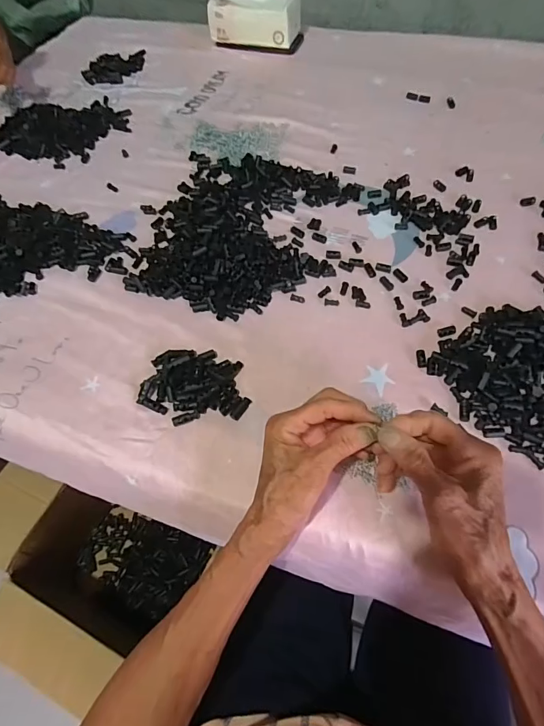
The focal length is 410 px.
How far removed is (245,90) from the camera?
0.752 meters

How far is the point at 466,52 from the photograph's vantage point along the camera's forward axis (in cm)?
77.2

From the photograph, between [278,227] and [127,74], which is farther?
[127,74]

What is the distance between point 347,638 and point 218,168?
647mm

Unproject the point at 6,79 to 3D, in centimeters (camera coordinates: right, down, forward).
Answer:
(-45.0, -48.0, 70.2)

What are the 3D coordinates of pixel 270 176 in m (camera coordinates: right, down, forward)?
(-0.002, -0.266, 0.589)

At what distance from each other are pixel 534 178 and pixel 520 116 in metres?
0.161

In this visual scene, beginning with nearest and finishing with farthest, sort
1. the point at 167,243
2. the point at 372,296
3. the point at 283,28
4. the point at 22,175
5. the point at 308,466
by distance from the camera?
the point at 308,466
the point at 372,296
the point at 167,243
the point at 22,175
the point at 283,28

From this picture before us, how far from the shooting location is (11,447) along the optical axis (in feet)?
1.427

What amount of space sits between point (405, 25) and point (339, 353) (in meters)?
1.024

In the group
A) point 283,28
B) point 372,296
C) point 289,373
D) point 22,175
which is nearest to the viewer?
point 289,373

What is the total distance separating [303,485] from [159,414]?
0.179m

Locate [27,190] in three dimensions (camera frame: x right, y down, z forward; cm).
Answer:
(-36.4, -25.8, 62.1)

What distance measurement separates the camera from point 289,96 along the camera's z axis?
0.729 meters

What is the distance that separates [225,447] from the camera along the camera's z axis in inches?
15.50

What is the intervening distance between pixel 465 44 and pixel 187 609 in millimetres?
1040

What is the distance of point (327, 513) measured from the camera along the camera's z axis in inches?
14.04

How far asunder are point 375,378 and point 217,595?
24.5cm

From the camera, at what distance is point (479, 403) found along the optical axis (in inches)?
15.79

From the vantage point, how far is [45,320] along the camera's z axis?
48.4 centimetres

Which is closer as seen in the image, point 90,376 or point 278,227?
point 90,376

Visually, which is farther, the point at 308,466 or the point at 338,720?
the point at 338,720

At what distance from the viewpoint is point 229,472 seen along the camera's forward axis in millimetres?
381
